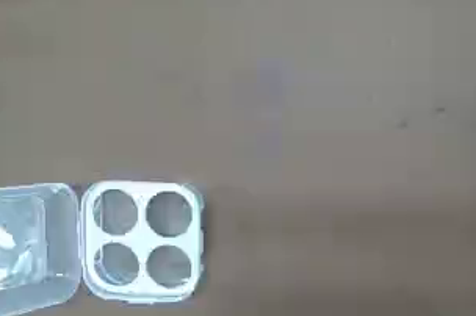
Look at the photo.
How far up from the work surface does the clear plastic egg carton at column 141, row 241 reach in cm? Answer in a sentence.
In this pose, the height of the clear plastic egg carton at column 141, row 241 is 3.2 cm.
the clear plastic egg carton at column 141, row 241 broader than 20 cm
No
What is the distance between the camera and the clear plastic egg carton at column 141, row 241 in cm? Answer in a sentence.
The clear plastic egg carton at column 141, row 241 has a depth from the camera of 52.1 cm.
